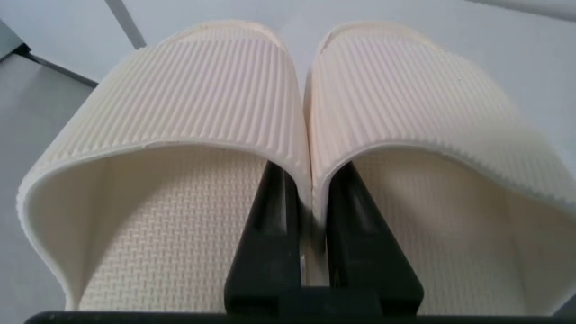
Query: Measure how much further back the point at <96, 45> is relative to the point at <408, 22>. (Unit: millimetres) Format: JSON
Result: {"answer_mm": 432}
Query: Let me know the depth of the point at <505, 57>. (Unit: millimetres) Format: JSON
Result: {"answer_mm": 362}
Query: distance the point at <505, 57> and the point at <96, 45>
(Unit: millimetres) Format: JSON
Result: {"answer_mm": 940}
